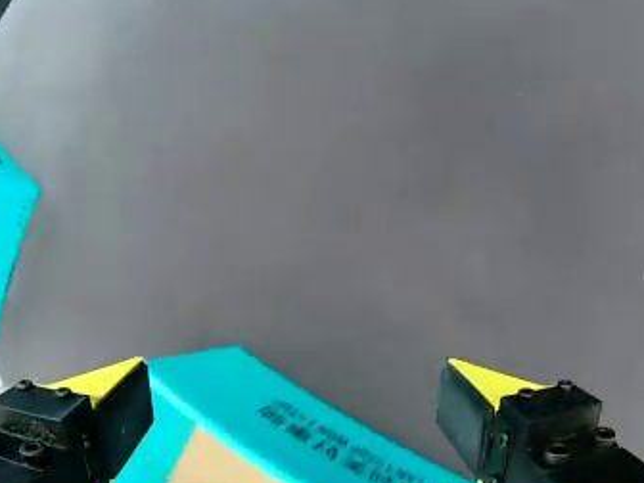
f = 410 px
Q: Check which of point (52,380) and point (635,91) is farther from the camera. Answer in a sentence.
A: It's point (52,380).
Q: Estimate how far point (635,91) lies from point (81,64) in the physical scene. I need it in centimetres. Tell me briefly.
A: Looks like 77 centimetres.
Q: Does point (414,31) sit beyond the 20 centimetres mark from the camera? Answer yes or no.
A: Yes.
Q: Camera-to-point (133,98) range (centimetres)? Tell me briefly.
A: About 48 centimetres from the camera.
